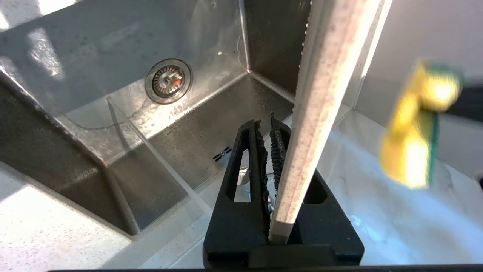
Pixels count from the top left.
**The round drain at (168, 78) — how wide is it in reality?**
11.3cm

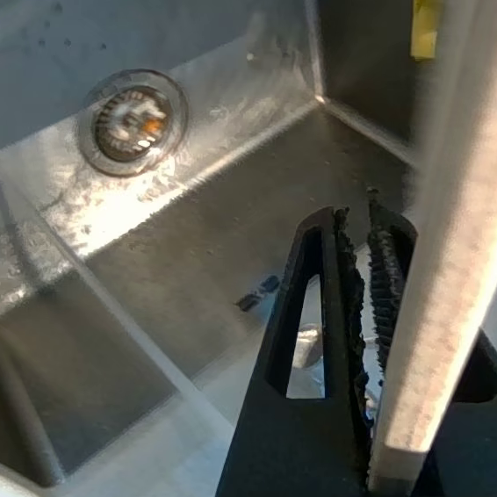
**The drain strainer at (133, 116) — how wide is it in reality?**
11.9cm

